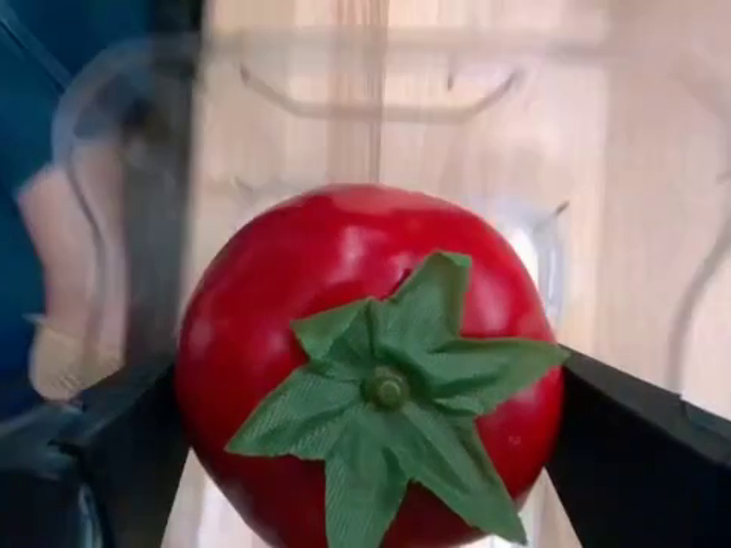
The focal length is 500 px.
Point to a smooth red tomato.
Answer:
(364,358)

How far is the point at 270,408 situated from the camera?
0.064 m

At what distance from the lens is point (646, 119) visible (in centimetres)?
21.1

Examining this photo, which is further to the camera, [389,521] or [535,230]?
[535,230]

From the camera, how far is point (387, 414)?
2.68 inches

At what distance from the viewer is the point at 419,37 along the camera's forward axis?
22.8 cm

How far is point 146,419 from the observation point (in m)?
0.066

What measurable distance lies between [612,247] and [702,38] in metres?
0.091

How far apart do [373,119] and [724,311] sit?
0.532ft

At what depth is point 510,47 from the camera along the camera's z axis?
221mm

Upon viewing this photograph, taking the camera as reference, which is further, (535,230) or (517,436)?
(535,230)

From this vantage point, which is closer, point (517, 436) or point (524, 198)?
point (517, 436)

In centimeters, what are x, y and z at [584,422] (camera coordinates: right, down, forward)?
(3.6, 2.5, 8.5)

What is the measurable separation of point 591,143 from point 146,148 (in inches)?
8.24

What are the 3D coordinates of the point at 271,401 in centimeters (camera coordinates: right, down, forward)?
(-1.2, 1.7, 6.5)

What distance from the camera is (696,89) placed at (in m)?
0.209

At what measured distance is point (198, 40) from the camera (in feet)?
0.805

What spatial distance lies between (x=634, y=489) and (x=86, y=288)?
253mm
